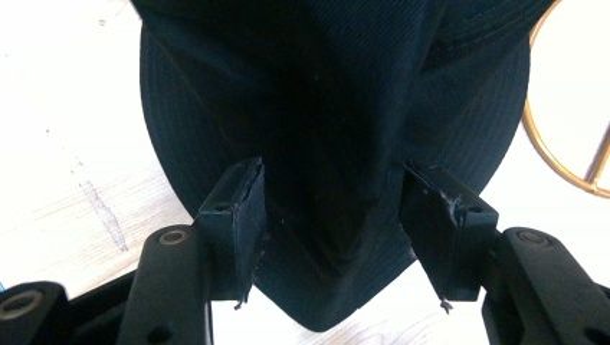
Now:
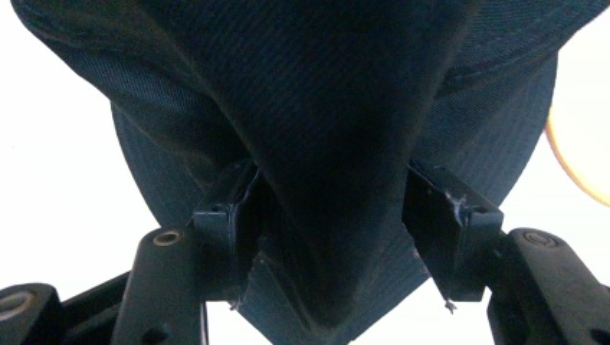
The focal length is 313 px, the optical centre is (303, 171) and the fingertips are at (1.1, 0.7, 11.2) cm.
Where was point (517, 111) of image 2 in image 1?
[498, 90]
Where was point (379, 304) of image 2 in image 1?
[371, 282]
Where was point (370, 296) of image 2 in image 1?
[362, 276]
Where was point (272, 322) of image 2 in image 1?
[286, 296]
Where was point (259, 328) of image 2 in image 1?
[276, 301]
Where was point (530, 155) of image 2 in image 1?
[511, 138]
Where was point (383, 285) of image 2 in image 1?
[375, 265]
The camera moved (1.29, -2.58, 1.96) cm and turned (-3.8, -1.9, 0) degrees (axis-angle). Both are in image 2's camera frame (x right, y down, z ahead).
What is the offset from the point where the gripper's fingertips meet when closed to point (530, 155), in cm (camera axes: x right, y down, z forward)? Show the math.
Match in image 1: (511, 138)
Lens distortion: small
Corrected for the turn = (511, 138) rotated by (3.8, 1.9, 0) degrees = (528, 116)
Parallax in y = 116 - 155 = -39 px
Pixels from centre = 116 - 171 = -55 px
Depth = (focal length * move down - pixels from centre * move ahead) / parallax = (313 * (-2.58) - (-55) * 1.96) / (-39) = (-807.54 - (-107.8)) / (-39) = -699.74 / (-39) = 17.9 cm
Right of the camera = (x - centre x) * depth / focal length = (530 - 303) * 17.9 / 313 = 13.0 cm
Down from the camera = (y - centre y) * depth / focal length = (155 - 171) * 17.9 / 313 = -0.9 cm
From the fingertips = (right, down, depth) - fingertips = (13.0, -0.9, 17.9) - (1.1, 0.7, 11.2) = (11.9, -1.6, 6.7) cm
Between the fingers? no
